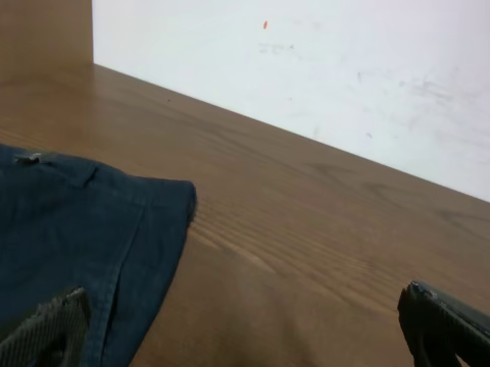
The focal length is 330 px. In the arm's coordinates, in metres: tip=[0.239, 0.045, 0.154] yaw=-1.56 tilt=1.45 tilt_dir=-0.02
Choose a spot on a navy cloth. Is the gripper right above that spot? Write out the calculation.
Navy cloth: pixel (18, 234)
Going straight down, the gripper lands: below the image
Error right in the image ≈ -0.161 m
Error up in the image ≈ 0.149 m
Image right, in the arm's axes = (cos(yaw), sin(yaw)) = (cos(-1.56), sin(-1.56)) = (0.011, -1.000)
Image up, in the arm's axes = (-sin(yaw), cos(yaw)) = (1.000, 0.011)
Move = error right × image right + error up × image up = -0.161 × (0.011, -1.000) + 0.149 × (1.000, 0.011) = (0.147, 0.163) m
New position = tip + move = (0.239, 0.045) + (0.147, 0.163) = (0.386, 0.208) m
Distance to move = √(0.147² + 0.163²) = 0.219 m
Lined up (within 0.02 m)? 0.219 ≥ 0.02, so no
